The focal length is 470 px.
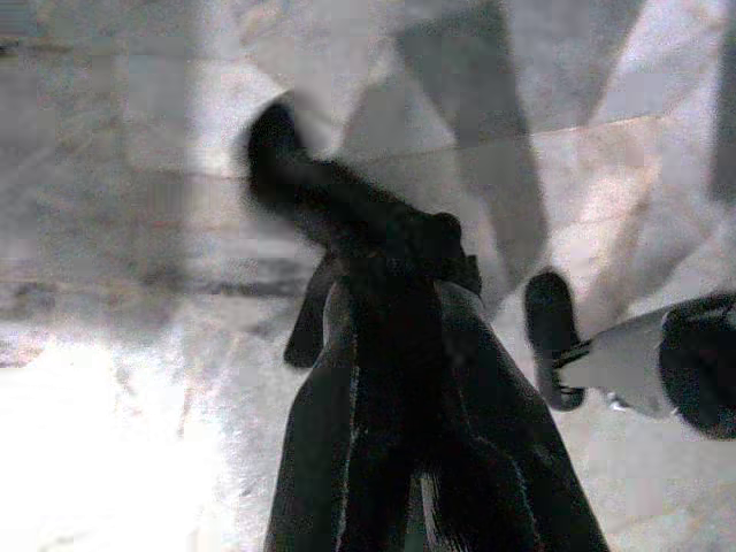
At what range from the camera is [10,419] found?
24.37 inches

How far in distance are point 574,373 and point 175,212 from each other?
0.543 m

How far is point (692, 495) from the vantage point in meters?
0.702

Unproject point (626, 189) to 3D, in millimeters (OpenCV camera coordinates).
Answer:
(365, -122, 662)

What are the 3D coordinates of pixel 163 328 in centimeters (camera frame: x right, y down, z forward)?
(-27.6, 7.2, 61.7)

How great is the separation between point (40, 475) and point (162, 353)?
238 millimetres

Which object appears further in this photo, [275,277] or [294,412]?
[275,277]

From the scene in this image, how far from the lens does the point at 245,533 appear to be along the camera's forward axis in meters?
0.642

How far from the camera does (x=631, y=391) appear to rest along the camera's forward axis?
41.3 cm

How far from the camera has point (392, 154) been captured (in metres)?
0.623

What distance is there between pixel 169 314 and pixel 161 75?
0.311m

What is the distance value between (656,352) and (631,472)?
42.7 centimetres

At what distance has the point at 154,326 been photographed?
0.616 metres

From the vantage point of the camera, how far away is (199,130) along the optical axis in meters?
0.605

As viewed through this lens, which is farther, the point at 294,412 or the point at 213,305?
the point at 213,305

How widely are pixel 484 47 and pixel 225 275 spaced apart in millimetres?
461

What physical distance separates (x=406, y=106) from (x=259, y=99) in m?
0.194

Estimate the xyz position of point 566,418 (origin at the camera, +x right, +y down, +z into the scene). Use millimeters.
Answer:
(291, 215, 689)

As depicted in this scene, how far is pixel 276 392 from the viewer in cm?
63.0

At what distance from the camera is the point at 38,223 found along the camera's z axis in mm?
600
